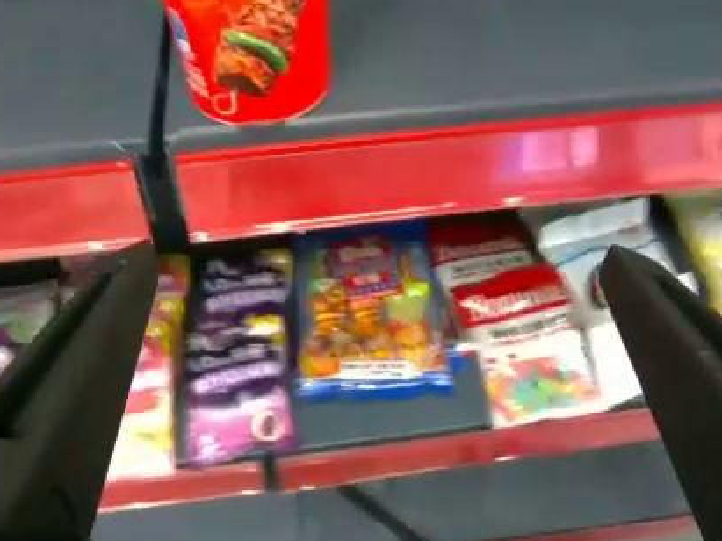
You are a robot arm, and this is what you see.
How far is the point at (450, 64) away from the red can @ (246, 34)? Measure in centimeters. Just the number.
10.4
Estimate the camera's range to the red can @ (246, 34). Measure in centimeters. Just the number.
21.6
Is the separation between the point at (515, 155) and the camera under 60 centimeters? Answer yes or no.
Yes
For the point at (43, 443) and the point at (450, 64), whose distance to the camera is larger?
point at (450, 64)
In this photo, does the point at (301, 522) lie less than 50 centimeters from the point the shot was taken from? Answer yes or no.
No
